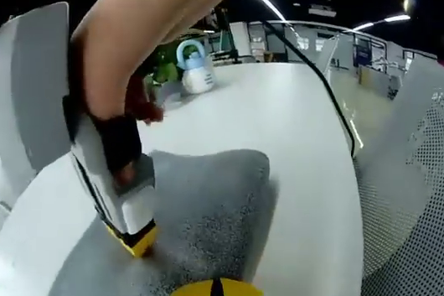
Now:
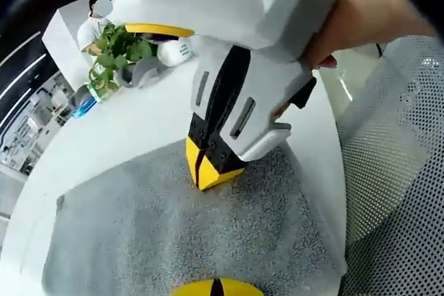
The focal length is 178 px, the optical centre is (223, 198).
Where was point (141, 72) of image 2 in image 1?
[165, 95]
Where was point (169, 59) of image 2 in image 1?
[193, 86]
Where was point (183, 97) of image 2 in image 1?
[206, 125]
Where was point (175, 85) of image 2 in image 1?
[198, 112]
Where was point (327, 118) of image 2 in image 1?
[345, 156]
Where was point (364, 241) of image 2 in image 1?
[380, 270]
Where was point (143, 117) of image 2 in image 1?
[165, 139]
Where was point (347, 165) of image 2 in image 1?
[363, 201]
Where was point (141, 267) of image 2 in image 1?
[152, 287]
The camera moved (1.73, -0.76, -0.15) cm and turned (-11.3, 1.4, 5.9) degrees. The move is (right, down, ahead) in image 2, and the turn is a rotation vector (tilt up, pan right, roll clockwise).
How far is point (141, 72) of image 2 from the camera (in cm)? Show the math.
Same point in image 1: (165, 95)
Lens distortion: too large to triangulate
Estimated depth ≈ 37.4 cm
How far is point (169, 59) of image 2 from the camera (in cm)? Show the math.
Same point in image 1: (193, 86)
Lens distortion: too large to triangulate
Estimated depth ≈ 42.8 cm
